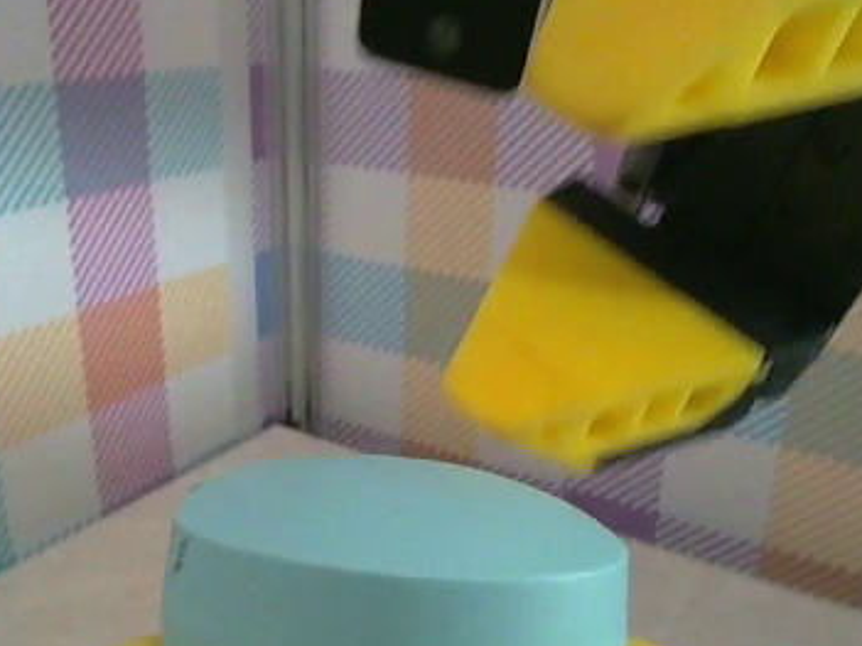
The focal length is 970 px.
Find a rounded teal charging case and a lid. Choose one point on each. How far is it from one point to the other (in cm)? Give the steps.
Rounded teal charging case: pixel (391, 634), depth ~ 6.3 cm
Lid: pixel (391, 573), depth ~ 6.4 cm
Difference across the image ~ 0.4 cm
Depth difference = 6.4 - 6.3 = 0.1 cm
Total distance = sqrt(difference across the image**2 + depth difference**2) = sqrt(0.4**2 + 0.1**2) = 0.4 cm
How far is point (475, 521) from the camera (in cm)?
7.9
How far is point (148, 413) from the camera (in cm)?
84.5
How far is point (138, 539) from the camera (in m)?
0.753
